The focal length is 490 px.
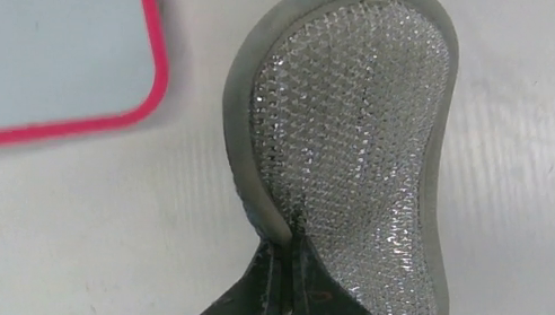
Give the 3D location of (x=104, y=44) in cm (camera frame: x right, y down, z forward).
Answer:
(-7.5, -4.9, 21.8)

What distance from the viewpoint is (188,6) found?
24.3cm

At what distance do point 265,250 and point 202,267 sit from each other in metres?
0.121

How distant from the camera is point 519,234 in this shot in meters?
0.205

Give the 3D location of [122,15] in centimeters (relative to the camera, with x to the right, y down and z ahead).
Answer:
(-6.8, -6.3, 22.2)

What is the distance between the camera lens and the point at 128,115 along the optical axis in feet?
0.718

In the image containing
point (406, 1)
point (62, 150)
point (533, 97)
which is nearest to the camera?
point (406, 1)

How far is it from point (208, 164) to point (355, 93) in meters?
0.122

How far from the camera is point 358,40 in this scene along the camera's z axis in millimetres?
133

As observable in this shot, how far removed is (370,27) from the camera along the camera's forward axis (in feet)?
0.436

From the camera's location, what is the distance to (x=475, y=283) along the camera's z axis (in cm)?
21.0

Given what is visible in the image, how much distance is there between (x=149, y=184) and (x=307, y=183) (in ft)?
0.440

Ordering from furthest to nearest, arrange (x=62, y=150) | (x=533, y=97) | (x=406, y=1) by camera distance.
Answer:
(x=62, y=150) → (x=533, y=97) → (x=406, y=1)

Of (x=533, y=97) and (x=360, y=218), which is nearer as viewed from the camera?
(x=360, y=218)

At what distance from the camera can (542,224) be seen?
203 millimetres

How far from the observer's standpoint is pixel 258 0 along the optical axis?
0.765 feet

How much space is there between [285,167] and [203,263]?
0.408 feet

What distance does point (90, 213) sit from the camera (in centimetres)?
26.1

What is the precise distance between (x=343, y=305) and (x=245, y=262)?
153 mm

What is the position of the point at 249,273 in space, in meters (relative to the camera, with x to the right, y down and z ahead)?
(-0.006, 0.027, 0.112)

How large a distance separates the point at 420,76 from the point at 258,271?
72 millimetres
